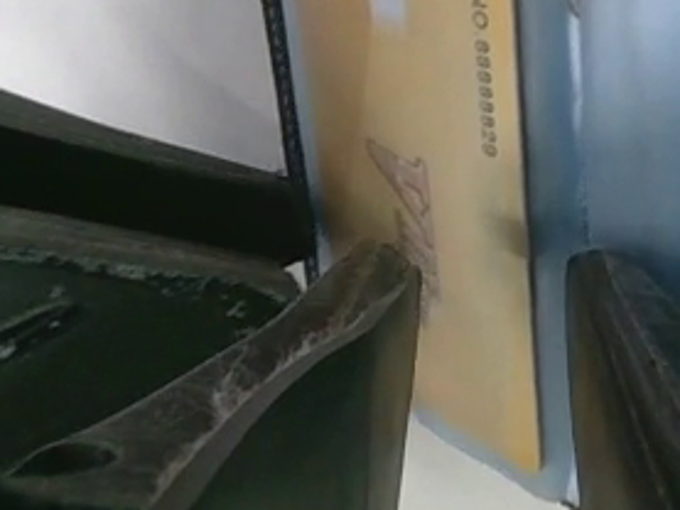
nearer of the point at (386, 123) and the point at (629, 35) ... The point at (629, 35).
Distance (the point at (617, 121), the point at (254, 101)) ... 10.9 centimeters.
further back: the point at (622, 126) or the point at (254, 101) ... The point at (254, 101).
